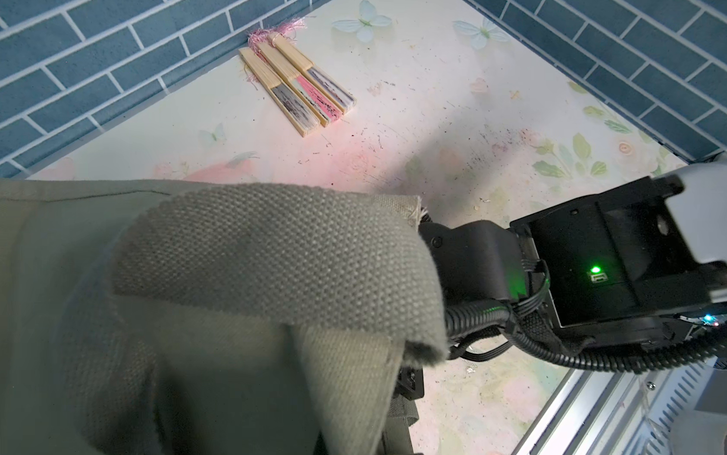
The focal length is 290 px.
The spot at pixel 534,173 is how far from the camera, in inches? Estimated at 20.2 inches.
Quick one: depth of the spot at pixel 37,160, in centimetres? 41.2 centimetres from the camera.
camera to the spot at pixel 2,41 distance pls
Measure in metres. The camera is 0.329 metres from the spot at pixel 2,41.
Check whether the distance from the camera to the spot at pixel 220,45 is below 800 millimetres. yes
